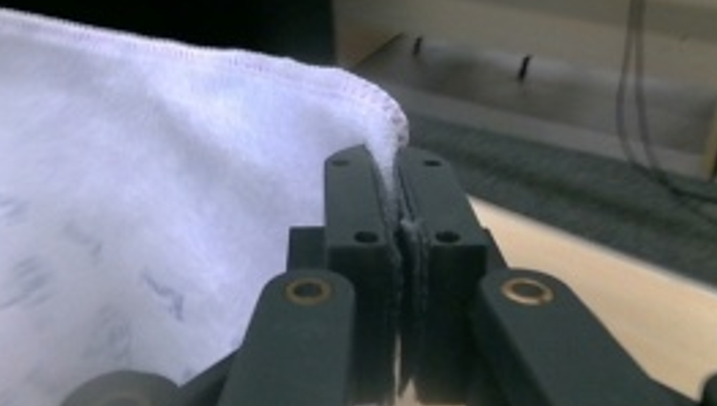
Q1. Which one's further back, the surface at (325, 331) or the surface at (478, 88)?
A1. surface at (478, 88)

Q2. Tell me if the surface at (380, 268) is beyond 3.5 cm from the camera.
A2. Yes

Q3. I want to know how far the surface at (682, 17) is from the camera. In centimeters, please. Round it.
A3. 126

